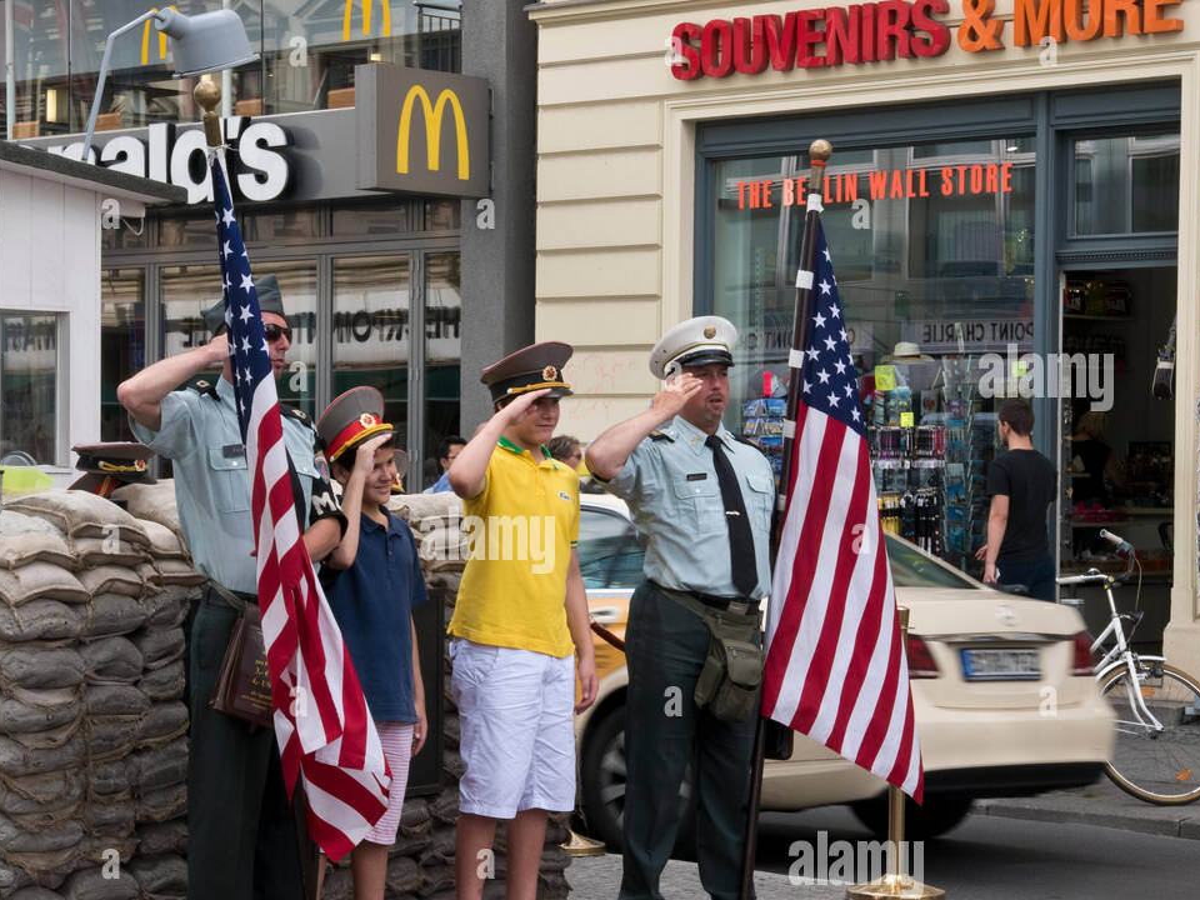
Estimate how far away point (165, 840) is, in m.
7.418
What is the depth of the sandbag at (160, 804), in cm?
738.3
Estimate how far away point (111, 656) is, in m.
7.227
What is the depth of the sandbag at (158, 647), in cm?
744.5
